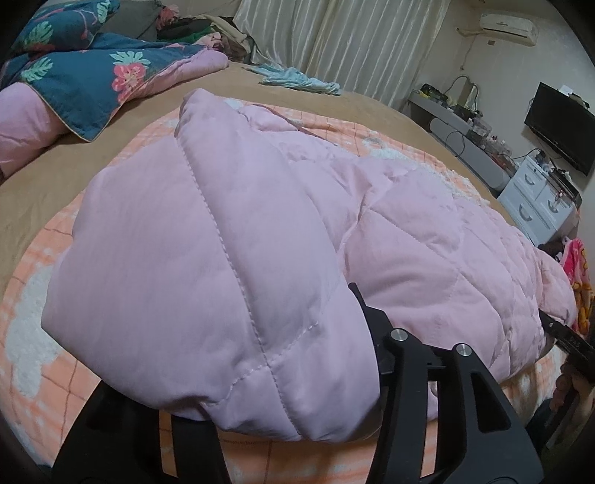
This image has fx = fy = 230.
- pixel (483, 147) distance from lens (meters): 1.491
- pixel (302, 319) depth value (meters): 0.061
- pixel (408, 225) distance from viewpoint (meters): 0.142
- pixel (378, 84) z-depth (meters): 2.181
- pixel (228, 212) z distance from camera (meters): 0.063
- camera-nearest of pixel (269, 98) and pixel (142, 93): pixel (142, 93)
